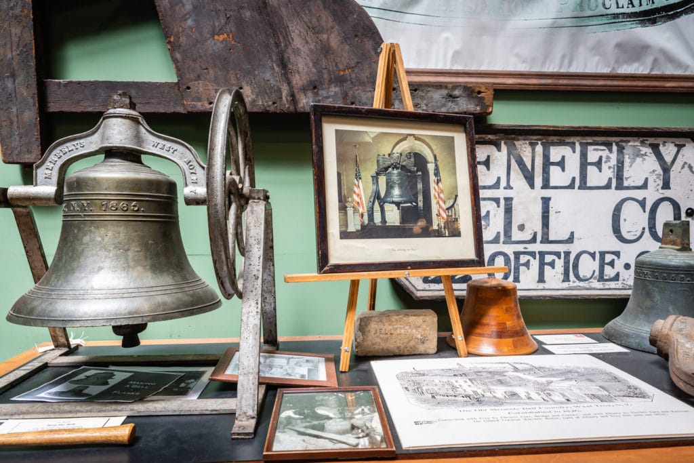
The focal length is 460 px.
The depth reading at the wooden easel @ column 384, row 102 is 117.6 centimeters.
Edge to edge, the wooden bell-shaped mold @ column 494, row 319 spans 20.0 centimeters.
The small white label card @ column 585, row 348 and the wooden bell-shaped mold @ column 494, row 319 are 25.9 centimeters apart.
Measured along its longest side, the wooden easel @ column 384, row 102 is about 79.2 centimeters.
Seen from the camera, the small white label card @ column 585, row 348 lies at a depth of 116.6 centimeters.
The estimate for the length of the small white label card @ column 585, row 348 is 20.7 centimeters.
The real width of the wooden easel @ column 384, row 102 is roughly 53.7 centimeters.
